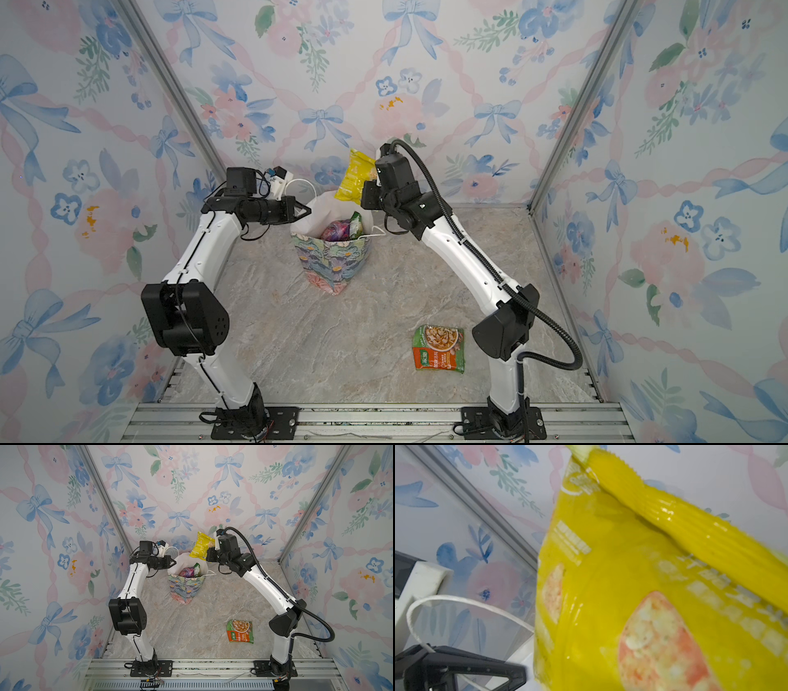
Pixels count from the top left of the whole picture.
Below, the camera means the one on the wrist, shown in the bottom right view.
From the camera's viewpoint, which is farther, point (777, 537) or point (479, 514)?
point (479, 514)

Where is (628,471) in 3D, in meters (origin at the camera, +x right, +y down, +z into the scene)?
(0.015, -0.035, 0.107)

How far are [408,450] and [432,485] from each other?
0.06 meters

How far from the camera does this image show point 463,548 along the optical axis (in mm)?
671

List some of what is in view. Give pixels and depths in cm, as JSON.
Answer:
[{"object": "yellow pouch", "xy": [676, 605], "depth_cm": 6.9}]

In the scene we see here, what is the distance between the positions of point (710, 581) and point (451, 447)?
621 mm

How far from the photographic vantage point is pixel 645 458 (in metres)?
0.40

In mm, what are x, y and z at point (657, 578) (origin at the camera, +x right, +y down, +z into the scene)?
(19, 3, 77)

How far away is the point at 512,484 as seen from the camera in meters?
0.59

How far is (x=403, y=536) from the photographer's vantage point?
590 millimetres

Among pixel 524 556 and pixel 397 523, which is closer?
pixel 397 523

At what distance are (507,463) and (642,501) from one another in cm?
50.5

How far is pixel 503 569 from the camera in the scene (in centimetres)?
74.4

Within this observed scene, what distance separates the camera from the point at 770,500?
349mm

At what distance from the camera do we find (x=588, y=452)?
12.2 cm

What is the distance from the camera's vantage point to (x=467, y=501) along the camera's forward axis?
66.0cm
